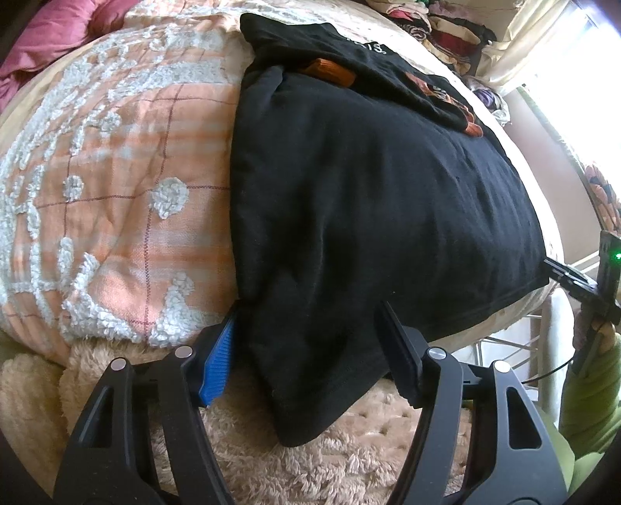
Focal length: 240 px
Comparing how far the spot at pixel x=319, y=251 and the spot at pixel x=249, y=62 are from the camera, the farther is the spot at pixel x=249, y=62.
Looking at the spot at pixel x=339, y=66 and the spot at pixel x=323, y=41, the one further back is the spot at pixel x=323, y=41.
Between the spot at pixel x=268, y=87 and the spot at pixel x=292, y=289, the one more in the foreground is the spot at pixel x=292, y=289.
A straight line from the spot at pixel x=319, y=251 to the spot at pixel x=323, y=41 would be 27.9cm long.
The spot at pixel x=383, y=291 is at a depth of 12.1cm.
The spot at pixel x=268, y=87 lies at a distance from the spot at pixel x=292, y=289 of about 12.8cm.
